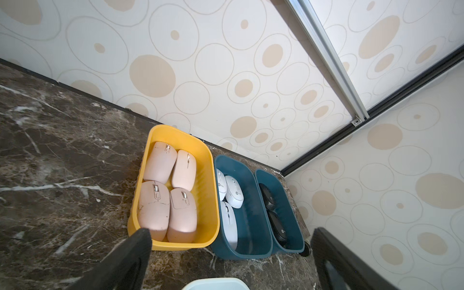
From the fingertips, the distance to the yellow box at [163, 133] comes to 35 cm.
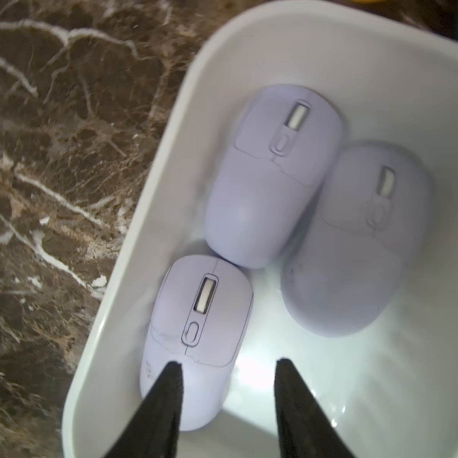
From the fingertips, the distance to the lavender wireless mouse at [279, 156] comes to 10 cm.
